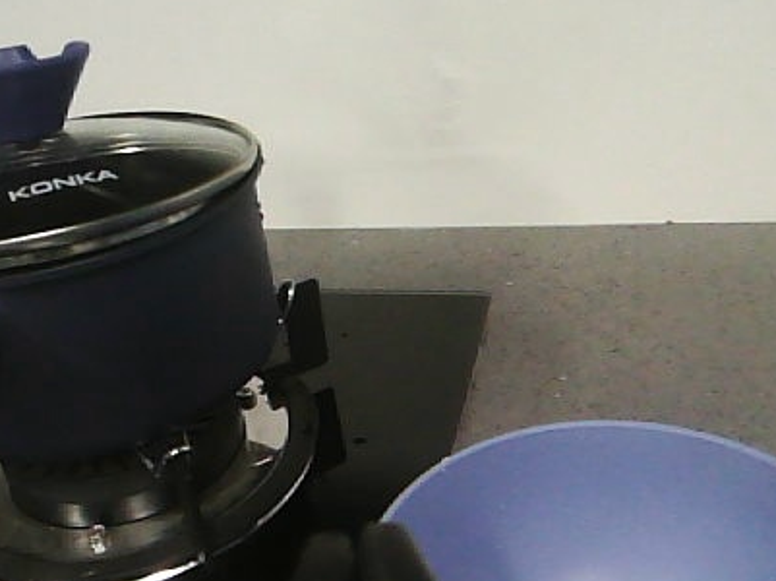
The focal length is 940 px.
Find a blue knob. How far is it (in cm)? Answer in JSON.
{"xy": [10, 91], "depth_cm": 36.4}
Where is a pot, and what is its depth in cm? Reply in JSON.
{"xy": [62, 275], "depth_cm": 31.8}
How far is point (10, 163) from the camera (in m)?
0.371
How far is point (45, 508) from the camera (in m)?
0.406
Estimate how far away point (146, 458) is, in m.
0.369
